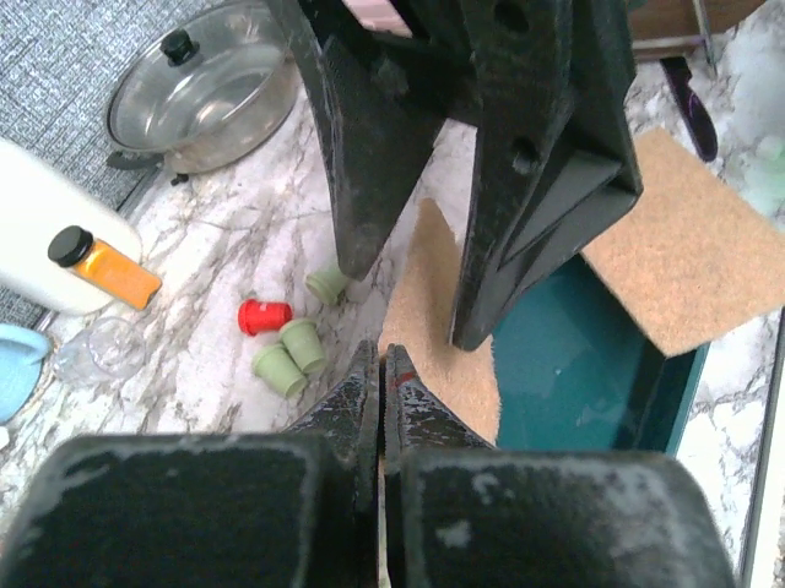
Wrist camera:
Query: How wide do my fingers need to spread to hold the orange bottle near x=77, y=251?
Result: About 40 millimetres across.
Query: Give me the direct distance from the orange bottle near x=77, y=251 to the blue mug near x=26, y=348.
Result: About 145 millimetres apart.
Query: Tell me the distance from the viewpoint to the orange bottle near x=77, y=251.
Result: The depth is 461 millimetres.
